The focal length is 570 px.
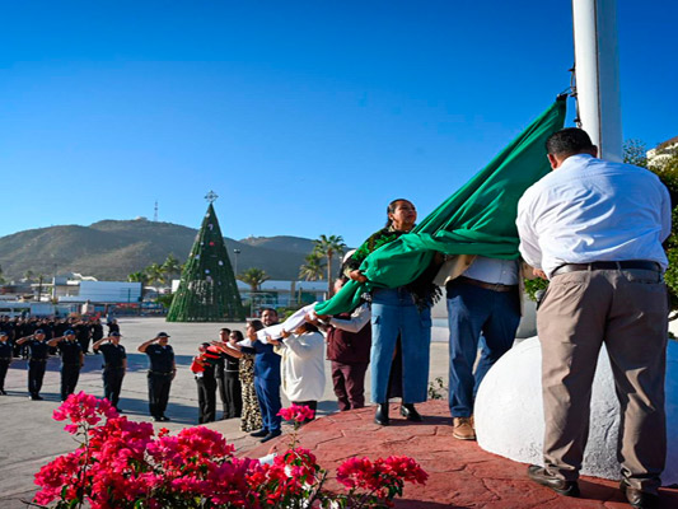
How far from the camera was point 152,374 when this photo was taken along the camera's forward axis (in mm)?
9520

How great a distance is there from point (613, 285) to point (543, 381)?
491mm

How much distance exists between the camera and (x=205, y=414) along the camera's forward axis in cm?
914

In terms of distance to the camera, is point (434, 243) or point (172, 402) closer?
point (434, 243)

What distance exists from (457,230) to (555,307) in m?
1.03

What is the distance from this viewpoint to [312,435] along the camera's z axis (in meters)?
3.66

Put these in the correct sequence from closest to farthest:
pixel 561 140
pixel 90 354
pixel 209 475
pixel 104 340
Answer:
pixel 209 475 → pixel 561 140 → pixel 104 340 → pixel 90 354

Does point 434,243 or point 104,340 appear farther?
point 104,340

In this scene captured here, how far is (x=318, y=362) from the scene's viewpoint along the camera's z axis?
716cm

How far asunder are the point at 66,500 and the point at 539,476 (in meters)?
1.95

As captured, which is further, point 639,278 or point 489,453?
point 489,453

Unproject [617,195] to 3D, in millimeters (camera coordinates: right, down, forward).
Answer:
(1119, -238, 2355)

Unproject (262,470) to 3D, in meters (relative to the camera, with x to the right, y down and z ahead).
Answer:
(-0.30, 0.85, 2.22)

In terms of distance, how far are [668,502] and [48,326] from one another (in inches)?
835

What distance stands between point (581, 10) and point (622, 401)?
575 centimetres

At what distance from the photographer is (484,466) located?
110 inches

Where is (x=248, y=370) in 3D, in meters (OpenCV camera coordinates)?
(-1.29, 1.66, 8.06)

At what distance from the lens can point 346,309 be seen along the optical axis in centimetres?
421

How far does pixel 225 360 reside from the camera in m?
9.15

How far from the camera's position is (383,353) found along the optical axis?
12.4ft

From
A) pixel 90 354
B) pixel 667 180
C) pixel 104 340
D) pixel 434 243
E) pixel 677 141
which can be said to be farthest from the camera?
pixel 677 141

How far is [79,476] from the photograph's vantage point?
2234mm

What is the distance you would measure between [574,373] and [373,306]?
5.55 feet
